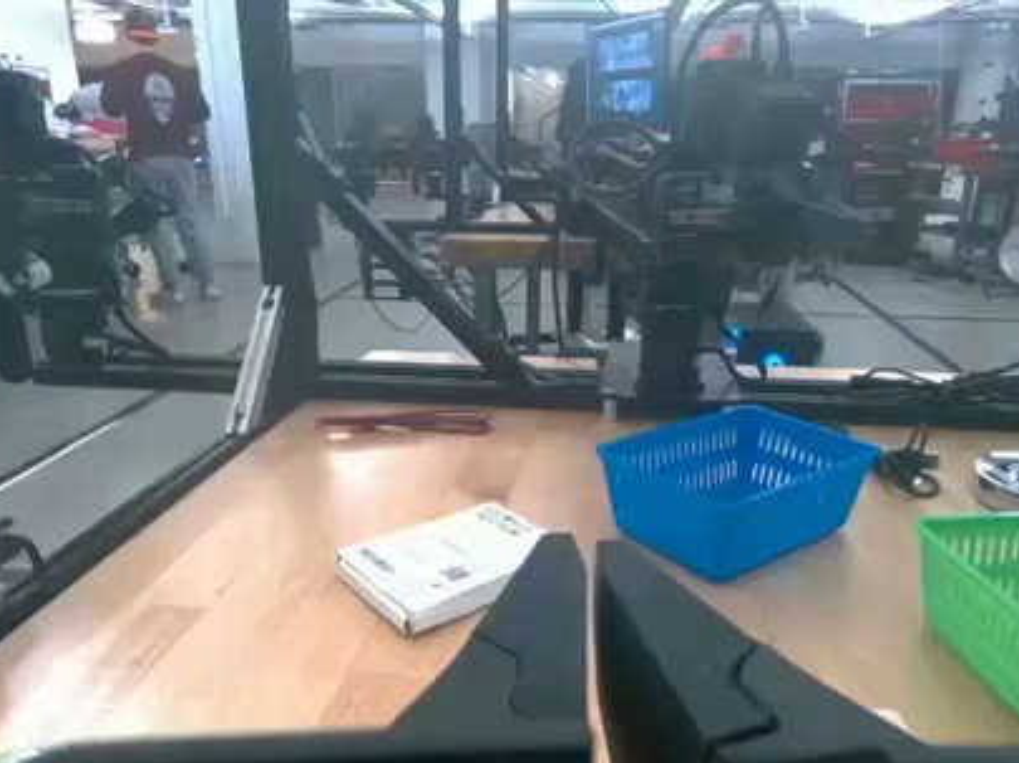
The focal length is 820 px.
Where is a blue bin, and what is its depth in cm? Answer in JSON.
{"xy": [700, 462], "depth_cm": 57.7}
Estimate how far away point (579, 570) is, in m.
0.092
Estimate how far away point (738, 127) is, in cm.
57.6
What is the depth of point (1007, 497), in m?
0.565
